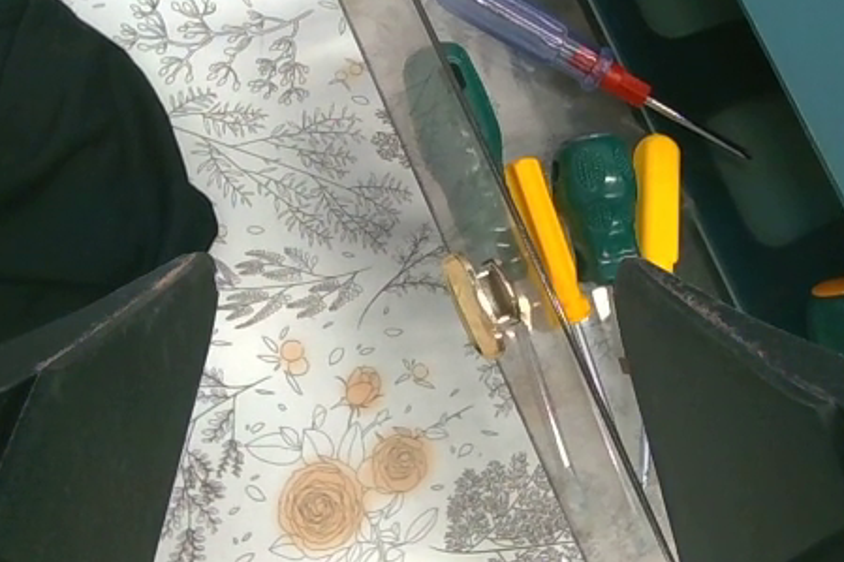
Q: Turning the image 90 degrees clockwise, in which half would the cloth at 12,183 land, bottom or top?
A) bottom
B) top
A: B) top
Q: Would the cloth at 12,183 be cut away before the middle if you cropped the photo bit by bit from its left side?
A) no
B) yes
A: B) yes
